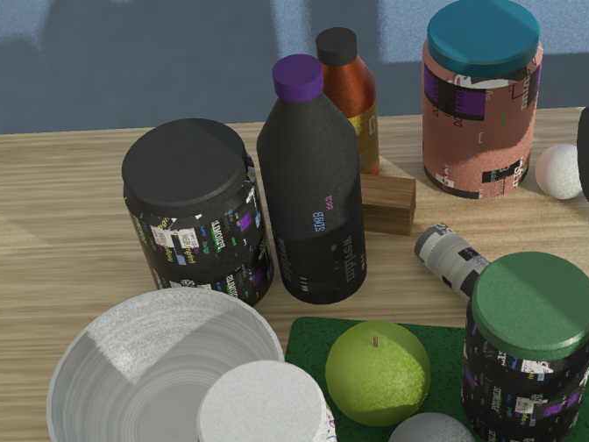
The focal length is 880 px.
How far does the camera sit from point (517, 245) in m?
0.663

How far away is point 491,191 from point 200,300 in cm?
24.6

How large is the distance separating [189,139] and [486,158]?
8.81 inches

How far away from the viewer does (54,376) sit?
562 mm

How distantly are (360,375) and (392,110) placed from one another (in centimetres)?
58.5

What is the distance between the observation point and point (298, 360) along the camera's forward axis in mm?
615

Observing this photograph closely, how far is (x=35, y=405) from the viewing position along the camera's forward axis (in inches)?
24.23

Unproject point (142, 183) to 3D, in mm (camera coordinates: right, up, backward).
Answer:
(-97, 24, -567)

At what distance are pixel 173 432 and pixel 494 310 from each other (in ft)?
0.768

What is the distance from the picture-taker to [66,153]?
0.788 m

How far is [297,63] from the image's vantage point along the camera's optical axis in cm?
53.0

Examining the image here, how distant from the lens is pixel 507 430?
1.732 feet

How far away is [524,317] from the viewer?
0.477 metres

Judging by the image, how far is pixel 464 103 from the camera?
2.040 feet

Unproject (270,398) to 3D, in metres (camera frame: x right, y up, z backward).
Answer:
(-0.011, -0.084, -0.419)

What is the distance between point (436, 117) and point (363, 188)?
0.077m

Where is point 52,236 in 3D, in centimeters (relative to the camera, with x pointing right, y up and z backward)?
(-19.7, -1.2, -72.2)
